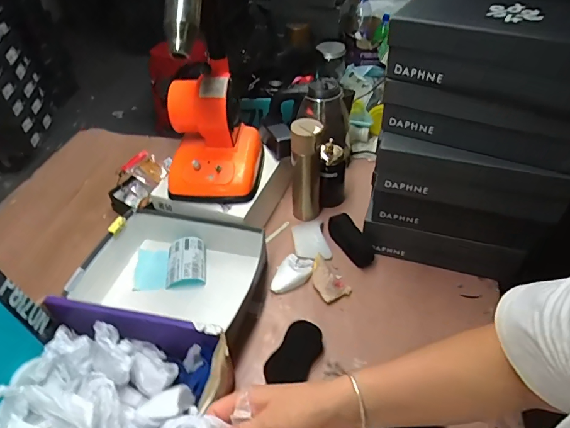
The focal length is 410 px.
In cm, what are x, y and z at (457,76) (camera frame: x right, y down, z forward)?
(25.1, -20.1, 59.6)

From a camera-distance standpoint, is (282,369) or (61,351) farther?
(282,369)

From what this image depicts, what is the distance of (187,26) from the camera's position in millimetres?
597

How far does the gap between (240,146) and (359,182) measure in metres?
0.332

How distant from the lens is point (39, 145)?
2.113 m

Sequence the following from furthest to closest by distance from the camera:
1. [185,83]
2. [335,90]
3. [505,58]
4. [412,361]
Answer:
[335,90] → [185,83] → [505,58] → [412,361]

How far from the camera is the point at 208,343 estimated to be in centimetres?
59.8

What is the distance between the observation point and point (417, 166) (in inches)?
26.65

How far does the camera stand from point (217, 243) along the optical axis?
876 millimetres

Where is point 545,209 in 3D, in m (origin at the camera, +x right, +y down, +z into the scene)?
(0.421, -0.008, 0.659)

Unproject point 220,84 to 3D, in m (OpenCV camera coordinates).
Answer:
(-0.124, -0.250, 0.785)

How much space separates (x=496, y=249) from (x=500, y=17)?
404 mm

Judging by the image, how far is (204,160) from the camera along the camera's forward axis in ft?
2.732

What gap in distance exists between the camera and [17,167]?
2.121 m

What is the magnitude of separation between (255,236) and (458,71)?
46.6cm

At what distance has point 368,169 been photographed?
1.080m

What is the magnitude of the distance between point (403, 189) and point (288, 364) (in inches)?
14.22

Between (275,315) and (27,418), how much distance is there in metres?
0.405

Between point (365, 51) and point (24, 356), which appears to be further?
point (365, 51)

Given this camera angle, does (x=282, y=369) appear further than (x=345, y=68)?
No

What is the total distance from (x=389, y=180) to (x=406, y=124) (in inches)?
3.95

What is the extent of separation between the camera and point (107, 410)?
543 mm

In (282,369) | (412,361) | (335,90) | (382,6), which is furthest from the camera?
(382,6)
